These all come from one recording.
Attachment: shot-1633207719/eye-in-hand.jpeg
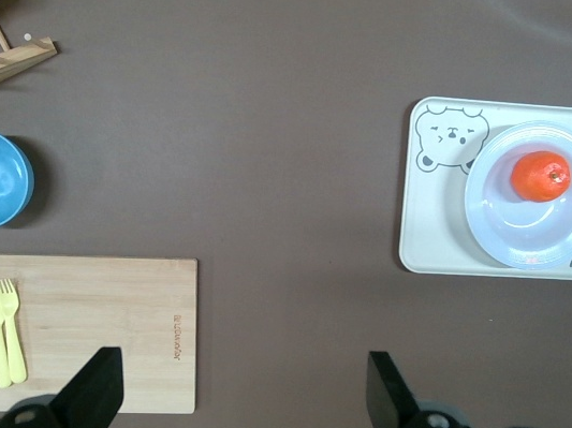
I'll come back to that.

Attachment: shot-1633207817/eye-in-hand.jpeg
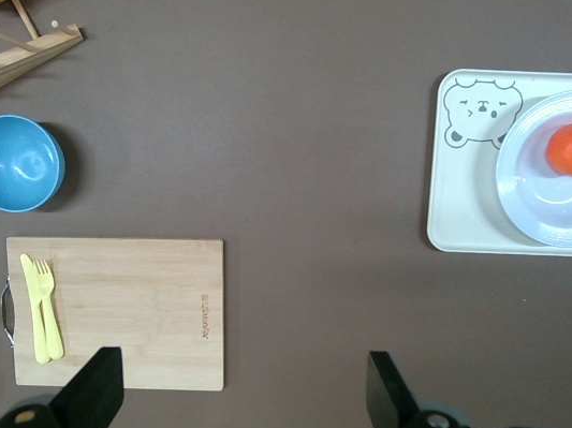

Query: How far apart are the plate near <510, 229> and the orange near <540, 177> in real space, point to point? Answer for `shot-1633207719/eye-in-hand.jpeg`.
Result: 3.8 in
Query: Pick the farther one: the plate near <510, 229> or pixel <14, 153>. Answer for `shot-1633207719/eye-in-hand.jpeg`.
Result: the plate near <510, 229>
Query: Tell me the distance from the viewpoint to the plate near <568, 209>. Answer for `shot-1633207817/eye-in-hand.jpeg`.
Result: 24.8 in
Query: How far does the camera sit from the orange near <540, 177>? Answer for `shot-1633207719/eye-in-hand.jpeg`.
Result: 23.4 in
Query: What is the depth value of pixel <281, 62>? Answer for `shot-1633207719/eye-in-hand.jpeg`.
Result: 24.1 in
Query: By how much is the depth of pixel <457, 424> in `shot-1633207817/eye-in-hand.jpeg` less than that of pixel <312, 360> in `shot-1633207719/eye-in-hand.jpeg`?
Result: 21.3 in
